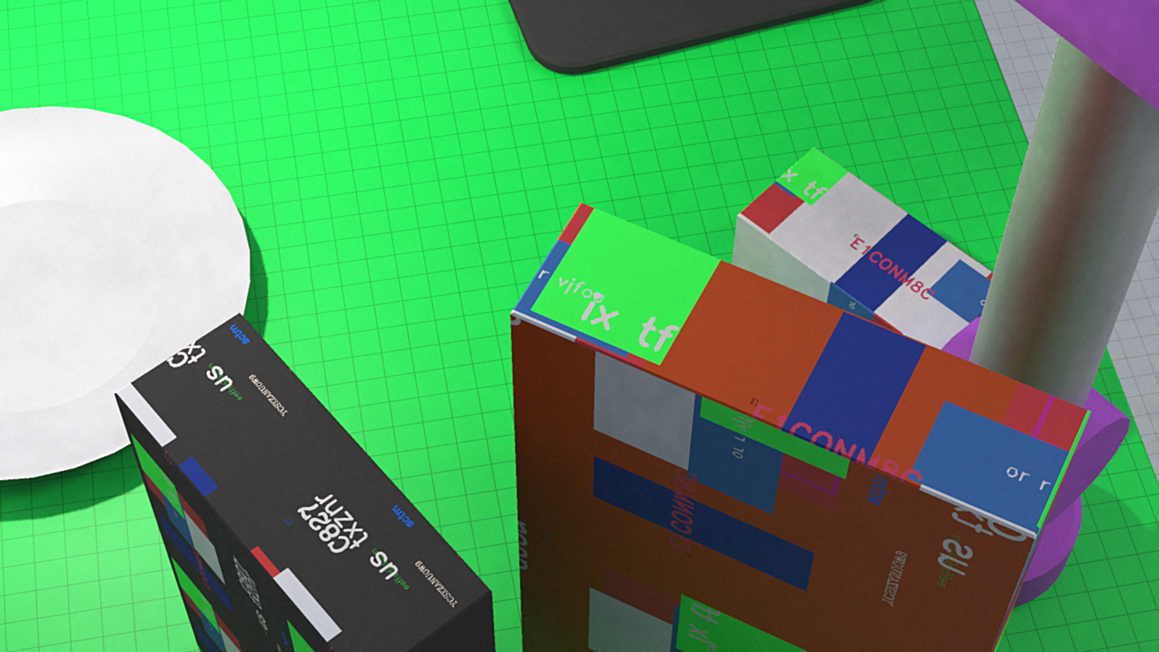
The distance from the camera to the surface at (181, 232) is 44.3 in.
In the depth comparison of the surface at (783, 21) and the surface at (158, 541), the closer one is the surface at (158, 541).
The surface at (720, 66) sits 47.4 in from the camera.
